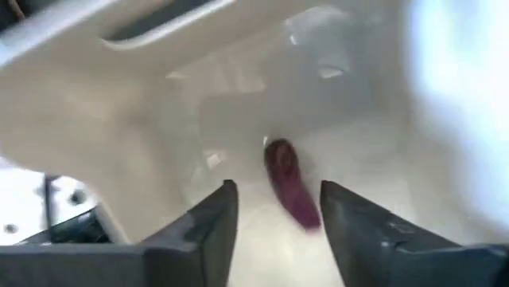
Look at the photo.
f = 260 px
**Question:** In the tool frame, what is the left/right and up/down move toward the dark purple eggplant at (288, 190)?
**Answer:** right by 1.0 centimeters, then down by 2.7 centimeters

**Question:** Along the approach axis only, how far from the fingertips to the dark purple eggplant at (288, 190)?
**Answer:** 4.7 centimeters

